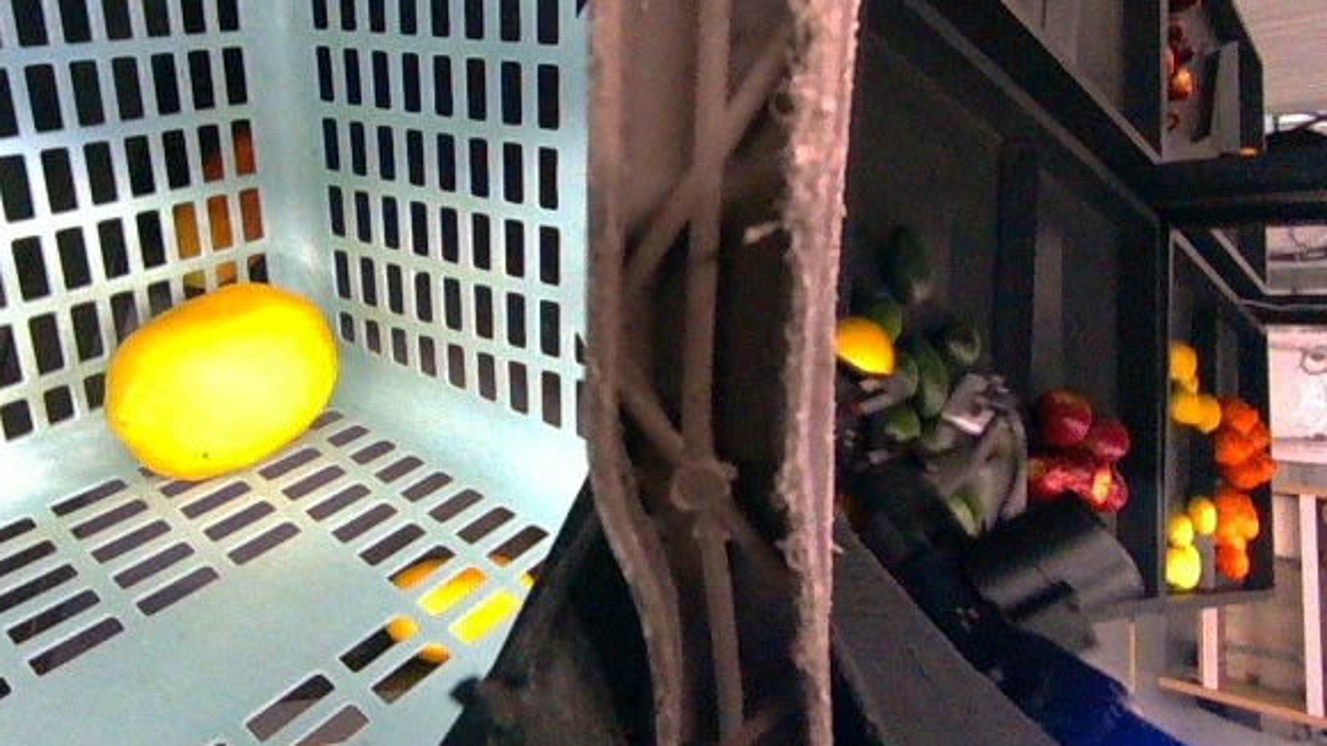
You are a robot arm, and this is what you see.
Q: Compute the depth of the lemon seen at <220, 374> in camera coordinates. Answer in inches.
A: 12.0 inches
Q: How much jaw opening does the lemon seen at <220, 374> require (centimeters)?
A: 7.8 centimeters
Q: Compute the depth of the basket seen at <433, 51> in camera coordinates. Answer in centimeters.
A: 29.8 centimeters
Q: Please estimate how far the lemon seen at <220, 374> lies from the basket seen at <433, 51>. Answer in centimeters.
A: 12.8 centimeters
